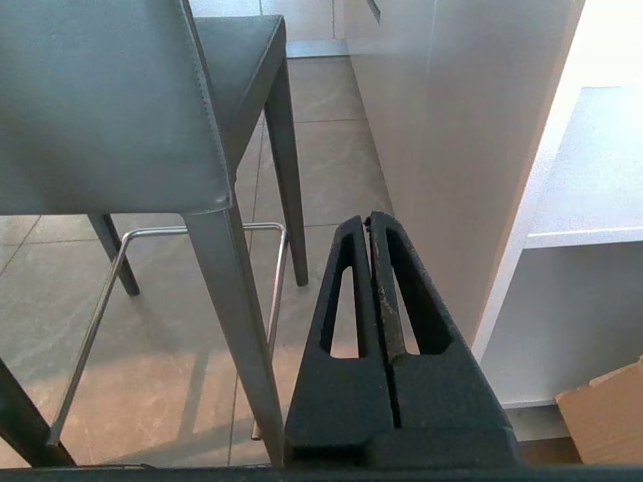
<question>Check whether the shelves at <635, 227> lies at a greater depth than the spot at <88, 373>.
1) Yes
2) No</question>
<answer>2</answer>
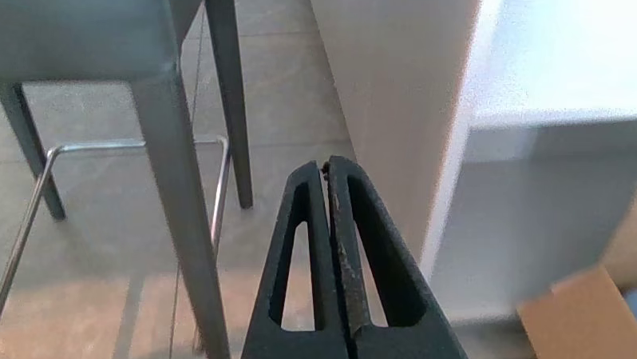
<question>Check whether the spot at <243, 187> lies at a greater depth than the spot at <139, 72>.
1) No
2) Yes</question>
<answer>2</answer>
